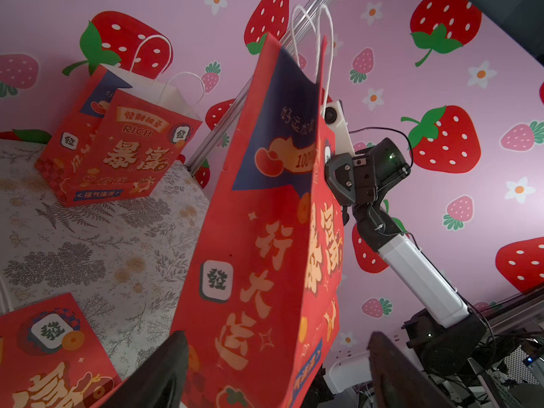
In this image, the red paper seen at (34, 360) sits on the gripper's left.
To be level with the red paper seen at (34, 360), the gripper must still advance 130 mm.
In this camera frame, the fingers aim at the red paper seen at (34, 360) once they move down.
